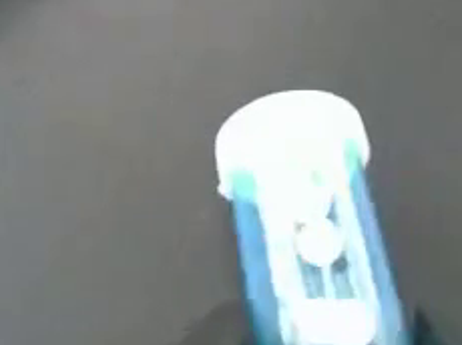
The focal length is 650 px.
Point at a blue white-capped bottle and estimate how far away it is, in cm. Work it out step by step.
Pixel: (318, 321)
Edges: (251, 316), (393, 283)
Size in pixels = √((393 - 251)² + (316 - 283)²) = 146 px
Physical size ≈ 2.2 cm
Distance = focal length · physical size / size in pixels = 650 · 2.2 / 146 = 9.8 cm
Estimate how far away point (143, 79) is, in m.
0.141
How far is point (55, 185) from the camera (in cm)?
12.6
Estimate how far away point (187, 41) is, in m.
0.148
